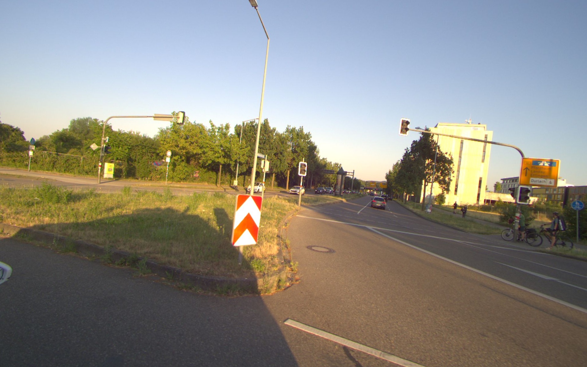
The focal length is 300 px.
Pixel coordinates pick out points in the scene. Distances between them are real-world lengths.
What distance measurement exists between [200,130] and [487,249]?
109 ft

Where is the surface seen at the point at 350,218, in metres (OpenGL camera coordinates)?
(3.46, -1.60, -18.82)

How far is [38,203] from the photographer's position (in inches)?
316

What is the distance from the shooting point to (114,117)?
24.3m

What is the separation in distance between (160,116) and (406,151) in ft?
105

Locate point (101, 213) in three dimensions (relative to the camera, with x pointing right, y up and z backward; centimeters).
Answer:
(-500, -55, -782)

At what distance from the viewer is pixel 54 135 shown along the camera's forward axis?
72411 mm

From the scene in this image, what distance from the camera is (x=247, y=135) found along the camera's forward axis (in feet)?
147

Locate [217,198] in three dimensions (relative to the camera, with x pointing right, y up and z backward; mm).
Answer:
(-4141, -338, -16239)

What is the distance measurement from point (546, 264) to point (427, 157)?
3139 cm

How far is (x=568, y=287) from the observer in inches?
285

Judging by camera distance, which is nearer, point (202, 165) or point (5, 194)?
point (5, 194)

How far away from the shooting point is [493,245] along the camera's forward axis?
15.0 m

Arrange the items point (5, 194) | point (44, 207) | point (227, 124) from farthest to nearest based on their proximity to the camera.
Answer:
1. point (227, 124)
2. point (5, 194)
3. point (44, 207)

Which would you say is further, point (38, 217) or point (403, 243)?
point (403, 243)

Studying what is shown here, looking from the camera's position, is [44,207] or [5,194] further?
[5,194]

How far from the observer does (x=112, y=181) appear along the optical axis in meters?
29.0

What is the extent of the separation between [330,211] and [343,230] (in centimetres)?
1003

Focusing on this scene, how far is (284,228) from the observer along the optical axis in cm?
1079

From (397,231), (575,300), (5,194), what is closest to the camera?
(575,300)

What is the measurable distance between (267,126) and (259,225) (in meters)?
43.7

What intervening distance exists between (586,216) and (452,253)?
18.0 metres

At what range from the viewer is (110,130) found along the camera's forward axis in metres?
33.5
